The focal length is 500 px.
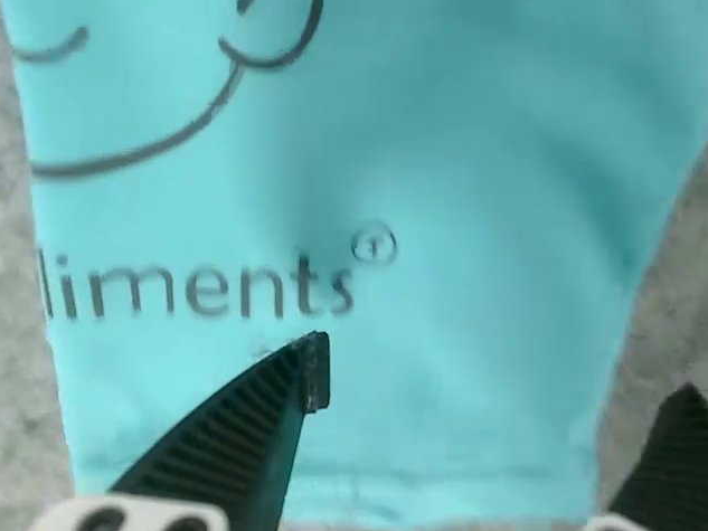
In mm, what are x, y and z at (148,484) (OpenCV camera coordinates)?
(-33, 35, 81)

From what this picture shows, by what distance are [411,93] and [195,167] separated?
2.21 inches

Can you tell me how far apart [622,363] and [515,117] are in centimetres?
9.0

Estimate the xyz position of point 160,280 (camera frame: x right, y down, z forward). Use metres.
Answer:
(-0.054, 0.004, 0.142)

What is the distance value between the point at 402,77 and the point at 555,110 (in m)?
0.037

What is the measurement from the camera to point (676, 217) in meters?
0.137

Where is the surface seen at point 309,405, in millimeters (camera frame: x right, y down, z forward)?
(-10, 33, 118)

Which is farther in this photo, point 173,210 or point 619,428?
point 619,428

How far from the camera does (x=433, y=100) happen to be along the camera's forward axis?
118 millimetres

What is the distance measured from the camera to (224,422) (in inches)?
3.79

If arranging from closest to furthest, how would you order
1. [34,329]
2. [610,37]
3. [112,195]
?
1. [610,37]
2. [112,195]
3. [34,329]

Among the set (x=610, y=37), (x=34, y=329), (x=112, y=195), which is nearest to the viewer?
(x=610, y=37)

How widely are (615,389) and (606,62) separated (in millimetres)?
103

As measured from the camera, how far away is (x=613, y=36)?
0.111m

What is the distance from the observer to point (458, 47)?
113 mm

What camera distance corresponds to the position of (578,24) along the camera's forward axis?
0.361 feet

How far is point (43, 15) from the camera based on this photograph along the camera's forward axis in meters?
0.120

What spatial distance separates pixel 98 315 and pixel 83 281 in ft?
0.037

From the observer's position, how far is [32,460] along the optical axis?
187 millimetres

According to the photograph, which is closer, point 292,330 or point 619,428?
point 292,330

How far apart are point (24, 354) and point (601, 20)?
0.622 ft

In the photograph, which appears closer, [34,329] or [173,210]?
[173,210]

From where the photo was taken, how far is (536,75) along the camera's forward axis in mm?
114
